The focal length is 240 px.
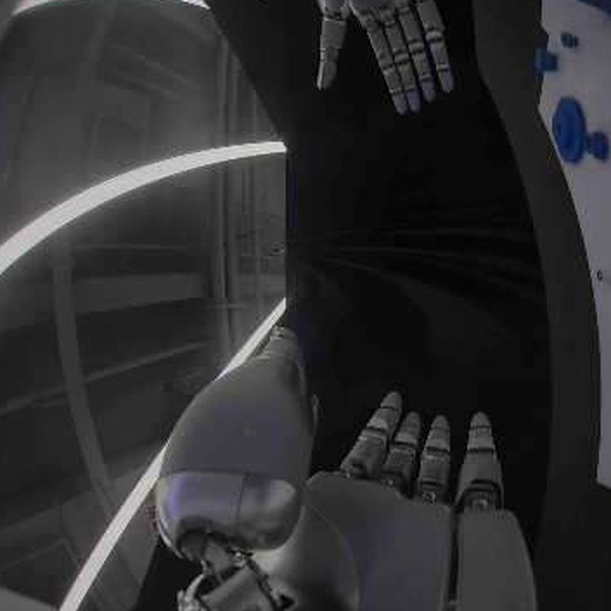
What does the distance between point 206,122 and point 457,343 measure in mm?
2872

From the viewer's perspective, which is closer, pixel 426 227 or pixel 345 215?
pixel 426 227

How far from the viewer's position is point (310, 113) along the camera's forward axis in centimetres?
130.0

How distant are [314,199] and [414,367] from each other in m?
0.936

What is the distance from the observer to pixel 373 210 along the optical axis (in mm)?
1101

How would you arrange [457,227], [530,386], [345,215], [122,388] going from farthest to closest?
1. [122,388]
2. [345,215]
3. [457,227]
4. [530,386]

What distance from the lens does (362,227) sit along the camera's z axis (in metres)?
1.108

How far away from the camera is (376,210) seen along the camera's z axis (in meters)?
1.091

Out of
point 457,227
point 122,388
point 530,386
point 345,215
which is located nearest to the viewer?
point 530,386

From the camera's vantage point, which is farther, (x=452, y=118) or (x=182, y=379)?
(x=182, y=379)

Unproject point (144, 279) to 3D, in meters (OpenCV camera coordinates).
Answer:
(-1.281, -0.195, 1.667)

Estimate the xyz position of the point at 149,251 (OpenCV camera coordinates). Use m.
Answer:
(-1.444, -0.428, 1.951)

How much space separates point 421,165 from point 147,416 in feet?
9.173

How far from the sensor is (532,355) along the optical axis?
1.712ft

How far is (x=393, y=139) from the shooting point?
104.6 centimetres

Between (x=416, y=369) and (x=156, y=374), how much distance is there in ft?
7.866

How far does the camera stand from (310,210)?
134.0 centimetres

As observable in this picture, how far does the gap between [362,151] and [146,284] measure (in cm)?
172.6

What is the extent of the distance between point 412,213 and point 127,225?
2.203 m

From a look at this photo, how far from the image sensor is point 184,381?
7.486 ft

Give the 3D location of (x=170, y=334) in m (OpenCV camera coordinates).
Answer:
(-1.379, 0.207, 2.212)

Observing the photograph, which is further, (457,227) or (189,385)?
(189,385)

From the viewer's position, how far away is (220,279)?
2.014 m
